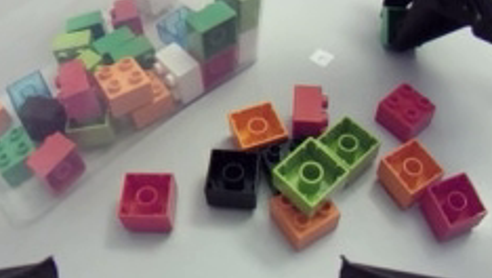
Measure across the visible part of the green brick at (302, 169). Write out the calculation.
Physical size ≈ 3.4 cm
Endpoints: (288, 155), (328, 195)
Size in the image = sqrt((328 - 288)^2 + (195 - 155)^2) = 57 px
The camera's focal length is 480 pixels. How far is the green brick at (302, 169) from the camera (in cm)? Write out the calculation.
Distance = focal length * physical size / size in the image = 480 * 3.4 / 57 = 28.6 cm
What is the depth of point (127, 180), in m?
0.304
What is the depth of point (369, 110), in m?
0.338
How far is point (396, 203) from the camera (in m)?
0.291
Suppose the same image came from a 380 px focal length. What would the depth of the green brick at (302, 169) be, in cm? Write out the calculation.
Distance = focal length * physical size / size in the image = 380 * 3.4 / 57 = 22.7 cm
